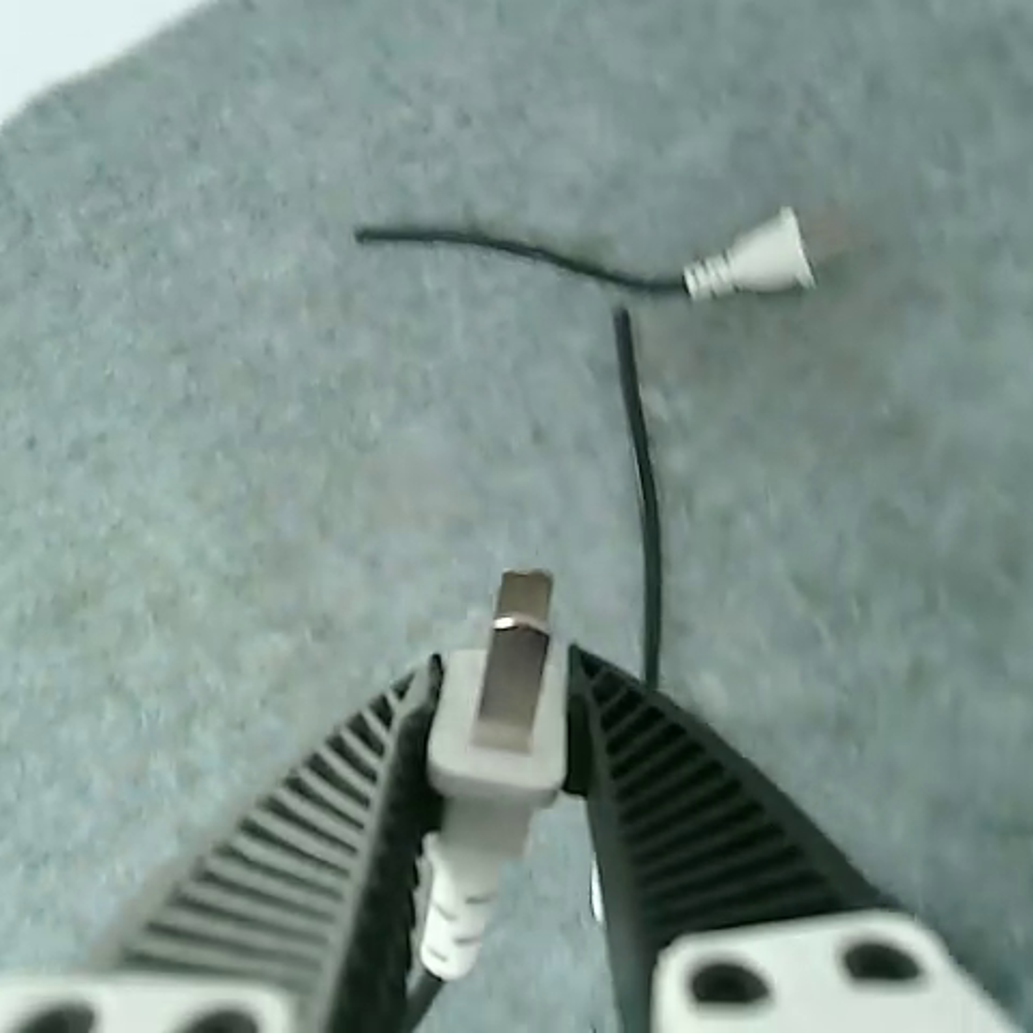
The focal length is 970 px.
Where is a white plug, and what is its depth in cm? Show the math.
Position in the image: (769, 259)
Opposite edges: (704, 259), (805, 247)
Apparent size = √((805 - 704)² + (259 - 247)²) = 102 px
Physical size ≈ 3.2 cm
Distance from the camera = focal length × physical size / apparent size = 970 × 3.2 / 102 = 30.4 cm
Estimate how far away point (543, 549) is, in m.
0.32
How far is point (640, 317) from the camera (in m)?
0.32
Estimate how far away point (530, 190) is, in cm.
33.5
